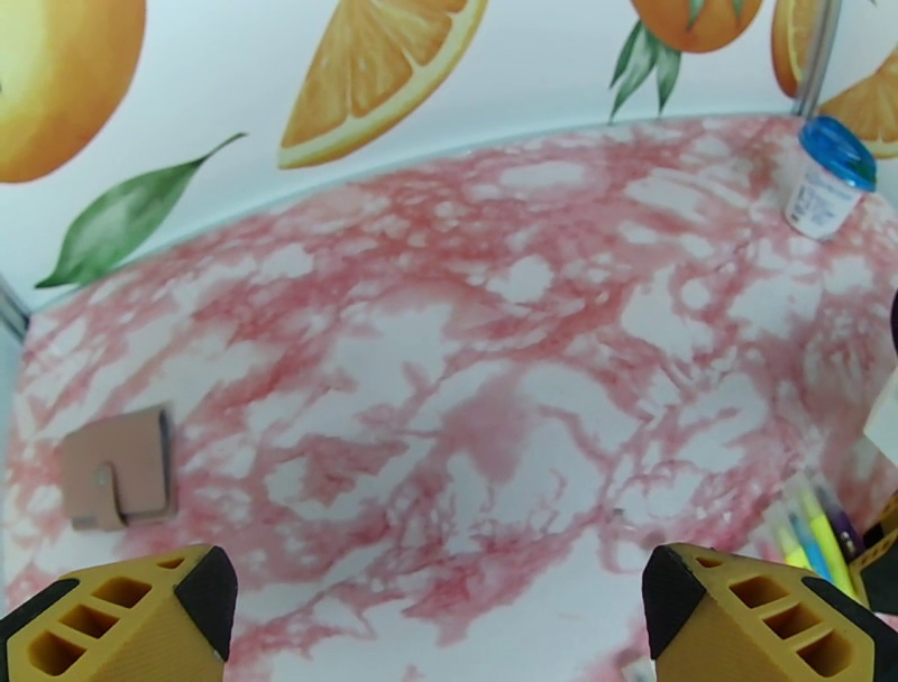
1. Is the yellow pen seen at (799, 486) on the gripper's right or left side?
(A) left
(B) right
(B) right
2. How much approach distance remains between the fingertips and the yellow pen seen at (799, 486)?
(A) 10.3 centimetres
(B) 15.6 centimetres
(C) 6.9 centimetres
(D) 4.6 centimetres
(A) 10.3 centimetres
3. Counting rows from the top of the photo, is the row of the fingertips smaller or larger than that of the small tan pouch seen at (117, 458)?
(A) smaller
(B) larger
(B) larger
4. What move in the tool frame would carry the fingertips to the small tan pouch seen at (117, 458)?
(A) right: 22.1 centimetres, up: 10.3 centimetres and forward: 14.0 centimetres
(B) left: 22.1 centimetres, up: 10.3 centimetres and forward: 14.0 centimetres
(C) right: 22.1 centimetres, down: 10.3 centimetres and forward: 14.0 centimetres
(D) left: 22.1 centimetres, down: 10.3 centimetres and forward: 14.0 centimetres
(D) left: 22.1 centimetres, down: 10.3 centimetres and forward: 14.0 centimetres
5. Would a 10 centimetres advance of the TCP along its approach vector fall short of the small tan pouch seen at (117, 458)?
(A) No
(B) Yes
(B) Yes
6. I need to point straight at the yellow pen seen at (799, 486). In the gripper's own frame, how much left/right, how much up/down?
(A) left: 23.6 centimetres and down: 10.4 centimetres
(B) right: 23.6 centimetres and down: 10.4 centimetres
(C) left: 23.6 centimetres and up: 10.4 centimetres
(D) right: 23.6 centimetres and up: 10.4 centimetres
(B) right: 23.6 centimetres and down: 10.4 centimetres
